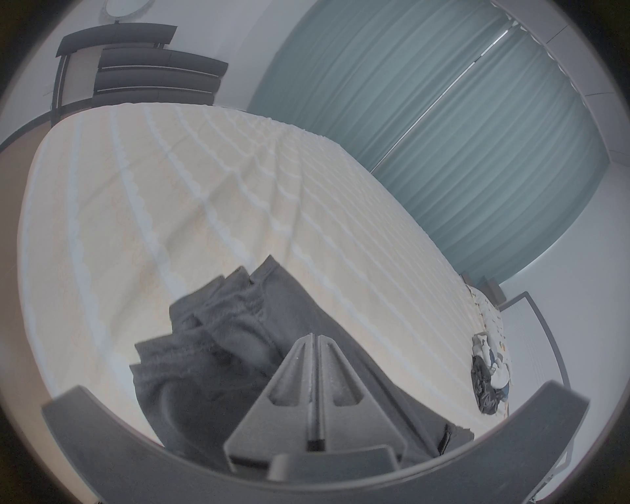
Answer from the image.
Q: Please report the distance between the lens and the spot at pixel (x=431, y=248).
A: It's about 853mm away.
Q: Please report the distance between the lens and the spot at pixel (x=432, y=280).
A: It's about 528mm away.
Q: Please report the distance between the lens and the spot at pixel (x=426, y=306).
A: It's about 380mm away.
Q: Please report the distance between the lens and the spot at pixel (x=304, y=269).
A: It's about 221mm away.
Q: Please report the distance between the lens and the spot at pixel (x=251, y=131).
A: It's about 407mm away.
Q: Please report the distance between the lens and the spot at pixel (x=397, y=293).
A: It's about 327mm away.
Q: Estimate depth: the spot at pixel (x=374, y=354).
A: Looks like 203mm.
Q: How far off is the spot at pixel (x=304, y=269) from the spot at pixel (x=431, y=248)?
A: Just about 932mm.
